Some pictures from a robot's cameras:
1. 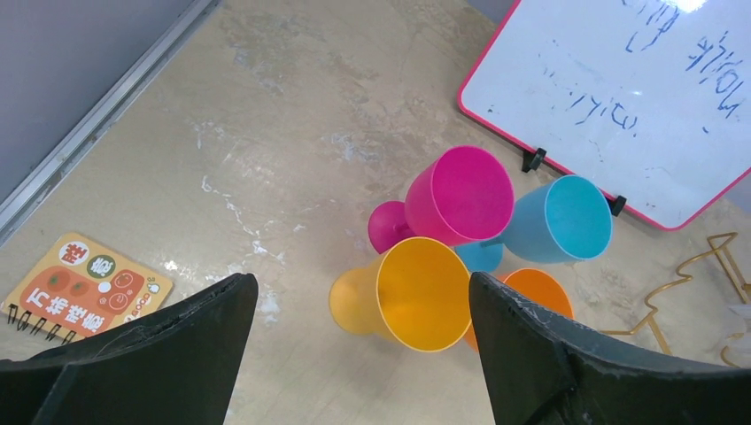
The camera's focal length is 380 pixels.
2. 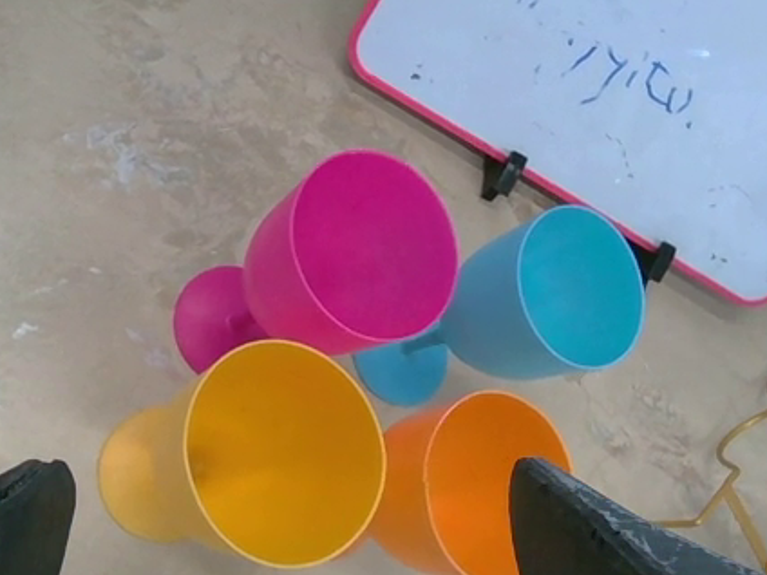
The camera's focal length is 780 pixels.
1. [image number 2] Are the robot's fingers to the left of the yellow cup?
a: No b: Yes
a
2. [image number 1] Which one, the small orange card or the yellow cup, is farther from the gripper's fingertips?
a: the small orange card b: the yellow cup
a
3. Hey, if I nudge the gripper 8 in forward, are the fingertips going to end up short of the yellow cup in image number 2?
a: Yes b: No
b
